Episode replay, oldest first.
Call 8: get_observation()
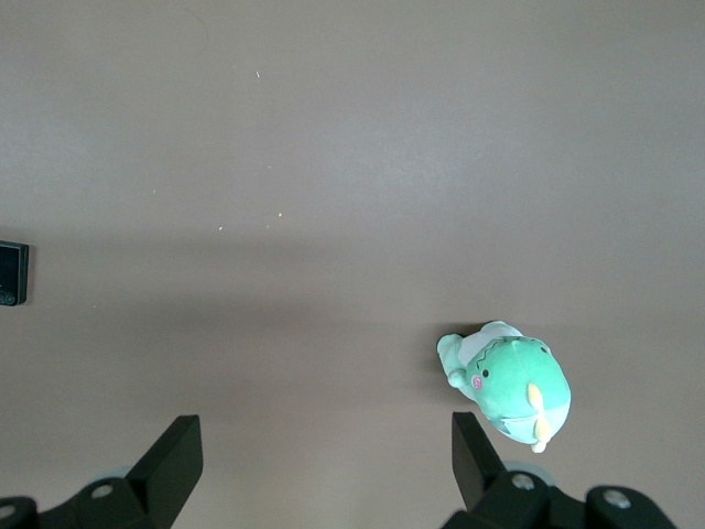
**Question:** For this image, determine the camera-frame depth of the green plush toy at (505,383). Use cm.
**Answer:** about 43.4 centimeters

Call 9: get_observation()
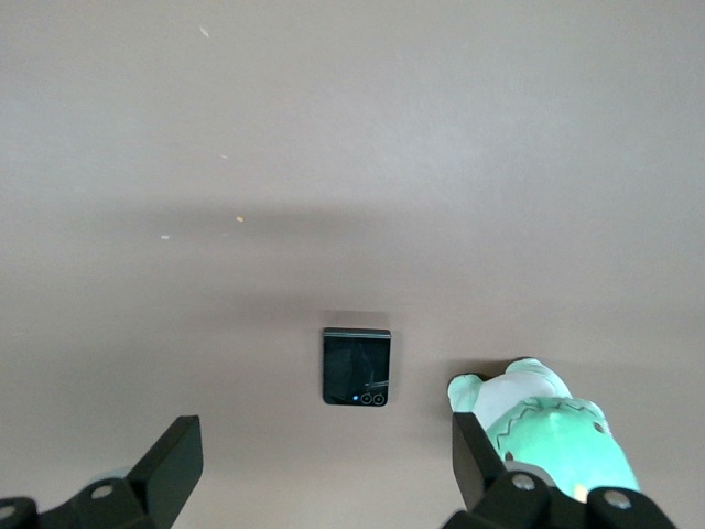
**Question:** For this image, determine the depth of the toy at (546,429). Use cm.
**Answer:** about 29.5 centimeters

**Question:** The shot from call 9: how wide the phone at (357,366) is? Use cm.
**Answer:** about 7.0 centimeters

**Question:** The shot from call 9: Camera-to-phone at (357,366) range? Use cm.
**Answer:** about 44.8 centimeters

